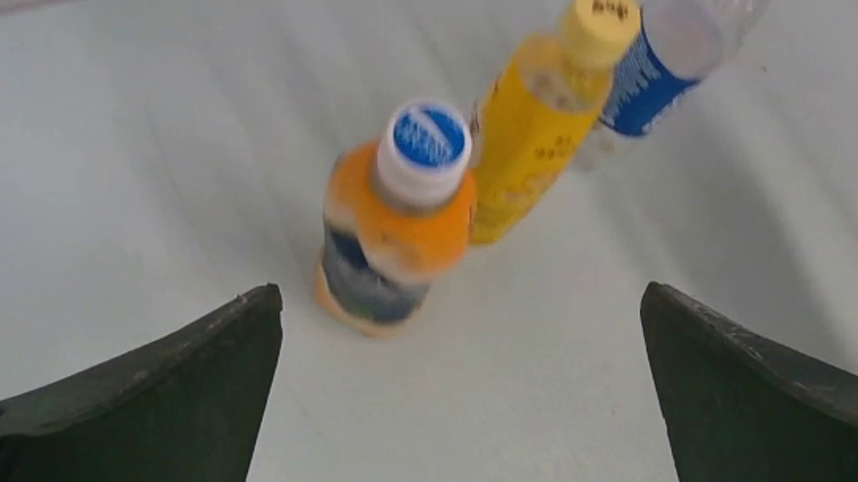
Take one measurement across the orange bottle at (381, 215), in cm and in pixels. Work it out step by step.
Physical span ~ 6.0 cm
Edge pixels: (324, 208), (470, 226)
Span in pixels = sqrt((470 - 324)**2 + (226 - 208)**2) = 147 px
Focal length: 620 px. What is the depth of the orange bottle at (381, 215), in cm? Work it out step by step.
Distance from the camera = focal length * physical span / span in pixels = 620 * 6.0 / 147 = 25.3 cm
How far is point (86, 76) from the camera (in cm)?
40.1
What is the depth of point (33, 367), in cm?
34.1
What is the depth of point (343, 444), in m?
0.369
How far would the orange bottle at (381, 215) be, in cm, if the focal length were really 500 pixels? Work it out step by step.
Distance from the camera = focal length * physical span / span in pixels = 500 * 6.0 / 147 = 20.4 cm
